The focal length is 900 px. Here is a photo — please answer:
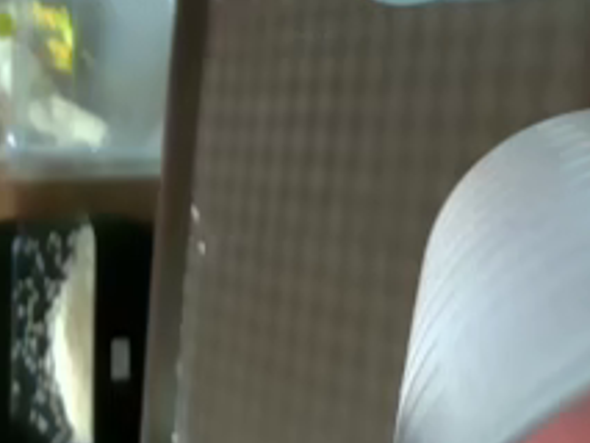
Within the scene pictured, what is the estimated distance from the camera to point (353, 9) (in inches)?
16.42

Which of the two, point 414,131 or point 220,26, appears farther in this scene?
point 220,26

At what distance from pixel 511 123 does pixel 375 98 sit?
0.268 ft

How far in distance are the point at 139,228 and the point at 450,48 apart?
27.0 centimetres

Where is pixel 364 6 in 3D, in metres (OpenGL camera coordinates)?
(0.033, 0.099, -0.411)

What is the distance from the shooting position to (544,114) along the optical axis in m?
0.324

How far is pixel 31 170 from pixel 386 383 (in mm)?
446

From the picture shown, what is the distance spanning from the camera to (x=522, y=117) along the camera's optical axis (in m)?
0.333

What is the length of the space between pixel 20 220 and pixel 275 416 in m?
0.377

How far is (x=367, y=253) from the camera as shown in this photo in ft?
1.324

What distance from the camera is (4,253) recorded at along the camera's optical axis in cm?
75.8

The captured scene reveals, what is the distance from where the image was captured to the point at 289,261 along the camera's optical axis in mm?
452

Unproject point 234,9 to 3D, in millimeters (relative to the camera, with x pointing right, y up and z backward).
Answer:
(-33, 118, -503)

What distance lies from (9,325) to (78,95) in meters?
0.231

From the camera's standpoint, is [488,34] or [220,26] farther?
[220,26]

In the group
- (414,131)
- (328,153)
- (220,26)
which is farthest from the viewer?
(220,26)

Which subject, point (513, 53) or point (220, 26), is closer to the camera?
point (513, 53)

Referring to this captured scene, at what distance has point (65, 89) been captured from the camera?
633mm

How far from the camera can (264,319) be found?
467 millimetres

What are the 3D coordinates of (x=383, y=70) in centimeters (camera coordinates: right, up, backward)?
(4.0, 6.8, -39.9)

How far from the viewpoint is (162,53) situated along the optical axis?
55.4 cm

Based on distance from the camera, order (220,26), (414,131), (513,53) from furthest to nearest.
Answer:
(220,26), (414,131), (513,53)

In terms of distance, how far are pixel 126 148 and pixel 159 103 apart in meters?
0.050
